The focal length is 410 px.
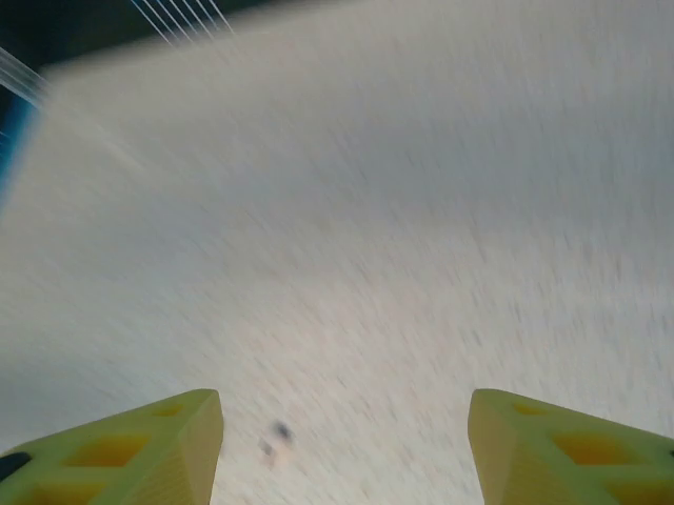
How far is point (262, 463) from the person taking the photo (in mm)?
338

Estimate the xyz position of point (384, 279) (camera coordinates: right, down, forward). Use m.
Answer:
(0.040, 0.019, 0.354)

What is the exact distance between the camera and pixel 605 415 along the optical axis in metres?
0.266

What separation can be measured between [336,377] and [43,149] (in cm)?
60.4

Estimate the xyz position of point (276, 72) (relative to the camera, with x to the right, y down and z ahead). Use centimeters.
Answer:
(-7.5, -22.4, 49.6)

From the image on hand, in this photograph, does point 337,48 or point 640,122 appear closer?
point 640,122

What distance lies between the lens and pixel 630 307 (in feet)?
0.921

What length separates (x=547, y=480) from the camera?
60 mm

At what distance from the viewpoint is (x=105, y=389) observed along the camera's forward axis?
425mm

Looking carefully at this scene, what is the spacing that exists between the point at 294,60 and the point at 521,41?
251mm

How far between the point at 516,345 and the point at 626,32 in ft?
0.944

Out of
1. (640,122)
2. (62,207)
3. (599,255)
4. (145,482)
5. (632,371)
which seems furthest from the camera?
(62,207)

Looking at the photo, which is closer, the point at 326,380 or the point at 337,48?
the point at 326,380

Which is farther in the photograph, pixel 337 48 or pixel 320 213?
pixel 337 48

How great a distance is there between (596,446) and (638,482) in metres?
0.013

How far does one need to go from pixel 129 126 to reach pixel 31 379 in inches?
13.53

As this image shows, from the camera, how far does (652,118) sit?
318mm

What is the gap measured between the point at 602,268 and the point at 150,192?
18.96 inches

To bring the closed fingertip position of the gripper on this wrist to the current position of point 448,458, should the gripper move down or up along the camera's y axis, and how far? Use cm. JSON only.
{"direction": "down", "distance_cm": 10.8}

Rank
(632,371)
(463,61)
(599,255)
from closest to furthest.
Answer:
(632,371)
(599,255)
(463,61)

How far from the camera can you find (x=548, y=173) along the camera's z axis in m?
0.334

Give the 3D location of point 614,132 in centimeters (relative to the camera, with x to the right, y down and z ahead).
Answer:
(22.0, -10.0, 32.5)

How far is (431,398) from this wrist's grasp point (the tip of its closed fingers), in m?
0.237

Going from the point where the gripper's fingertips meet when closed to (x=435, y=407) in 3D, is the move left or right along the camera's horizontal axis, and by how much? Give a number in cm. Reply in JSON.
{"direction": "right", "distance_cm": 7.1}

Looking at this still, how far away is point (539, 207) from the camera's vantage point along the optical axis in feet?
1.072

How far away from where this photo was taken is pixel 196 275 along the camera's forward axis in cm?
43.3

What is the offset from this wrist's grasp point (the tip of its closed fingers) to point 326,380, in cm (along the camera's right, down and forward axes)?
(-1.1, 6.8, 24.9)
